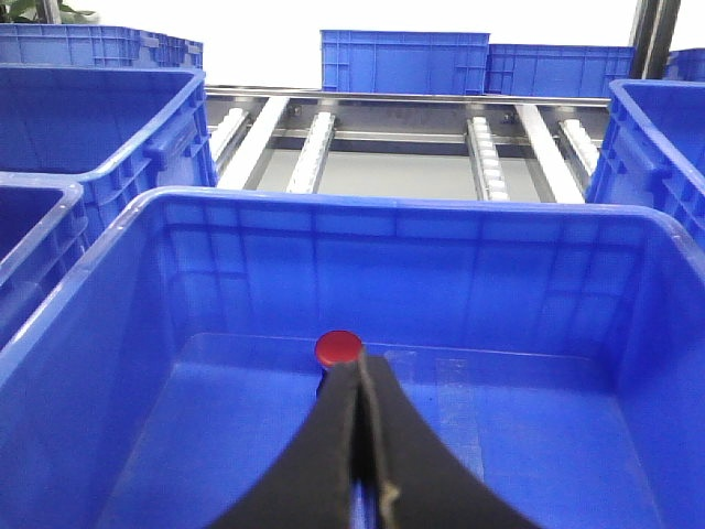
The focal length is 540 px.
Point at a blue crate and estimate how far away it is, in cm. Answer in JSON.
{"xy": [364, 61], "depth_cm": 143.0}
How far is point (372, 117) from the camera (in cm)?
109.9
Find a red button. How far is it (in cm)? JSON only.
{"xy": [338, 346], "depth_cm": 43.1}
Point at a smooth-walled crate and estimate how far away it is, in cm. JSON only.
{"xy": [108, 107], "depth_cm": 76.7}
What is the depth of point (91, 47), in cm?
141.7
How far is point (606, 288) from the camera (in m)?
0.468
